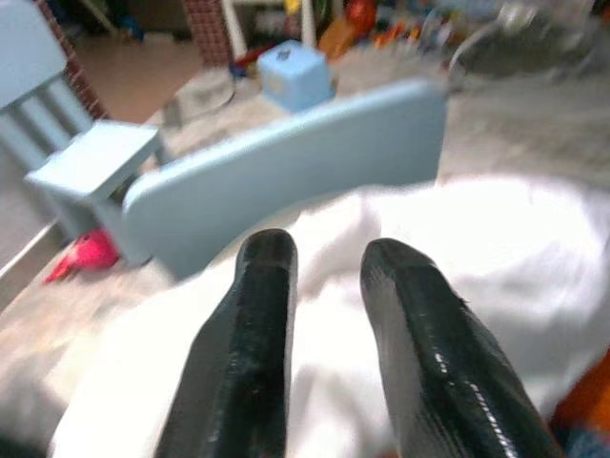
Q: i need the depth for pixel (x=45, y=52)
A: 1.007 metres.
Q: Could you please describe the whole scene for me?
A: Two dark gripper fingers reach toward a crumpled white cloth, with a light blue chair back just beyond it. Another light blue chair stands to the left, with a red object on the floor near it. In the blurry background there are a small blue box-like object and a scatter of colourful items.
Q: Estimate how far from the lens pixel (x=579, y=368) is.
A: 0.238 metres.
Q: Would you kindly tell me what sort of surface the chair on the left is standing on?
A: A greyish-beige floor
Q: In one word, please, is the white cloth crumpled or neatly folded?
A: Crumpled
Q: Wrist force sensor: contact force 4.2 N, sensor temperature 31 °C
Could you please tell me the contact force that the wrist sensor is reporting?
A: 4.2 N
Q: Estimate the real-world distance between pixel (x=291, y=321) and the white garment at (x=457, y=258).
A: 0.206 metres.
Q: How far is the white garment at (x=457, y=258) from me, looking through this camera?
A: 0.251 metres.
